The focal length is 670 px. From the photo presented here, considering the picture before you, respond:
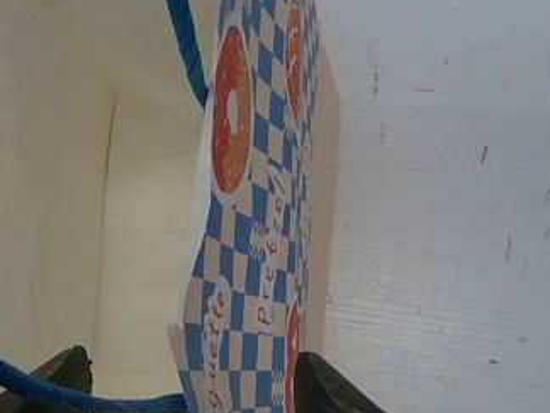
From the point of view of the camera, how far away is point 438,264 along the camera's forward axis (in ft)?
1.364

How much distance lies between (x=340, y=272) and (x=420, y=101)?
12.1cm

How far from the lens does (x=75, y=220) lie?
384 mm

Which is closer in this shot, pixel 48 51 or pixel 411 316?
pixel 48 51

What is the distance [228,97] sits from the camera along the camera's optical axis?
177 mm

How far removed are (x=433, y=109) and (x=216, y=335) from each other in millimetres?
313

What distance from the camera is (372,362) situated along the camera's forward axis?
0.405m

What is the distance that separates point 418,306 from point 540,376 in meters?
0.081

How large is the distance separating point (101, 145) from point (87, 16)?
10.5 centimetres

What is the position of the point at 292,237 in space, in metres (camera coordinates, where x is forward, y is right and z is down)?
(0.254, 0.006, 0.012)

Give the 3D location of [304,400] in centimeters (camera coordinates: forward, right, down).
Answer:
(12.7, 0.6, 3.8)

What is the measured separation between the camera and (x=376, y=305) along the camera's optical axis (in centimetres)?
41.3

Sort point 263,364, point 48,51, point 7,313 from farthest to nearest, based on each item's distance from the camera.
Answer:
point 48,51 > point 7,313 > point 263,364

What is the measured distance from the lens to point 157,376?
412mm

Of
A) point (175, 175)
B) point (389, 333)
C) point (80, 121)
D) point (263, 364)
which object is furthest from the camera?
point (175, 175)

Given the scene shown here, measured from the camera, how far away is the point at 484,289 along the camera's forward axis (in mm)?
409

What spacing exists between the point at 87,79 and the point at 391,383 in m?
0.253

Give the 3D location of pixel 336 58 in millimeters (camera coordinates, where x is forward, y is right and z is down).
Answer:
(454, 39, -95)

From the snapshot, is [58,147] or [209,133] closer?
[209,133]

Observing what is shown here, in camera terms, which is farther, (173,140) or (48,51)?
(173,140)

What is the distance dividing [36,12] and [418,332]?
0.900 feet

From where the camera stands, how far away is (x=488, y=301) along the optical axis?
40.7 cm

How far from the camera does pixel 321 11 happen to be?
0.464 metres
